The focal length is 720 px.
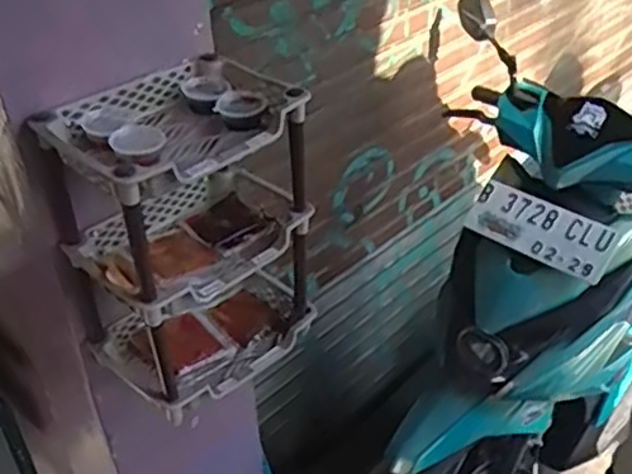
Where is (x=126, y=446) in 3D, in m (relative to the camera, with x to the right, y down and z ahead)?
(-0.270, 0.298, 1.032)

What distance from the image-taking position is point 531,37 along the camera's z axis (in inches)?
69.78

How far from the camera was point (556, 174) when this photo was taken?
1.221 m

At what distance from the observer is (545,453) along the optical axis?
4.879 ft

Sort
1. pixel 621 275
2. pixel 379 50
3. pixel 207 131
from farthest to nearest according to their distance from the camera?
pixel 379 50 > pixel 621 275 > pixel 207 131

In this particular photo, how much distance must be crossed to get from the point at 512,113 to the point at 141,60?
0.696 metres

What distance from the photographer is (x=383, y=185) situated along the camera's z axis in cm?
161.9

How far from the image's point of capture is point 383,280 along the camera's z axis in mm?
1806

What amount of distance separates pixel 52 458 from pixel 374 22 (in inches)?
47.36

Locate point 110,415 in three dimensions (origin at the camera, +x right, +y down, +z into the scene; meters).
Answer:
(-0.280, 0.242, 0.988)

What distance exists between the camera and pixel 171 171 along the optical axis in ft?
2.211

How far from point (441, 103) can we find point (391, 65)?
0.198 meters

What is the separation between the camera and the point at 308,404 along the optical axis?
1731 millimetres

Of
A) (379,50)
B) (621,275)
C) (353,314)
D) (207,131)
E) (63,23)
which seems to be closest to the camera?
(63,23)

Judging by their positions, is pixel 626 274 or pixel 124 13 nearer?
pixel 124 13

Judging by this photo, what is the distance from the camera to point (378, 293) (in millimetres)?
1819

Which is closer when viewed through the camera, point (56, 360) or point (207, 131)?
point (207, 131)

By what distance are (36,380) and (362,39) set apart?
92.8cm

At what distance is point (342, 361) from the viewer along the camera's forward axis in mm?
1788

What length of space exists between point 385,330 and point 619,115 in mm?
893

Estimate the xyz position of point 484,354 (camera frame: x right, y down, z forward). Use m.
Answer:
(0.291, 0.203, 1.253)

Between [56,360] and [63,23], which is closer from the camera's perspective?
[63,23]

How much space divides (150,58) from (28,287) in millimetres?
685
